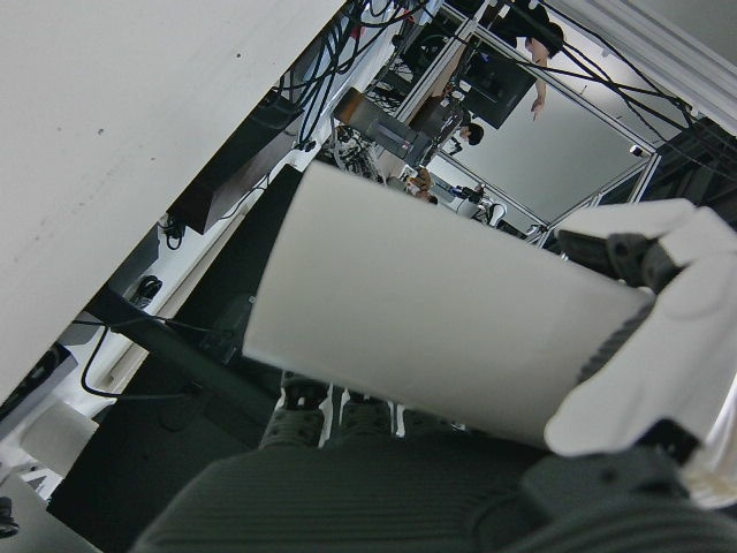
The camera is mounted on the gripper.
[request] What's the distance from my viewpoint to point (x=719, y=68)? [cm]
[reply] Approx. 63.1 centimetres
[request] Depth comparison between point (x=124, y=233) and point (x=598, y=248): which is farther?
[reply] Point (x=124, y=233)
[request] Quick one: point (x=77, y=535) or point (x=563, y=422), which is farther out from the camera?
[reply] Point (x=77, y=535)
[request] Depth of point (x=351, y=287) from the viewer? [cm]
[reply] Approx. 11.0 centimetres
